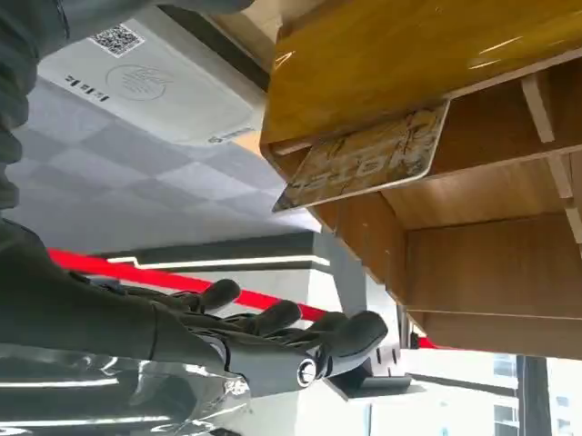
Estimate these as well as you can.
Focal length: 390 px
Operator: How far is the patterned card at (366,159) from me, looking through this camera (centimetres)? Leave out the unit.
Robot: 12.2
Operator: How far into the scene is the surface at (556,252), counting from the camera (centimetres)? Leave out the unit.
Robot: 19.7
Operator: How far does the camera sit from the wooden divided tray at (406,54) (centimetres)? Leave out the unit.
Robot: 13.2
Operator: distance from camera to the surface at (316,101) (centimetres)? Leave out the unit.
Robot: 15.5
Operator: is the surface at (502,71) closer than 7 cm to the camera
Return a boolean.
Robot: False
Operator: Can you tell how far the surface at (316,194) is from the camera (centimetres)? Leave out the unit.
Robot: 12.2
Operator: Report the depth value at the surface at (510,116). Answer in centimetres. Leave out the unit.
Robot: 13.6
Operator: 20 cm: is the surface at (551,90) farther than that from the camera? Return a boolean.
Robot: False
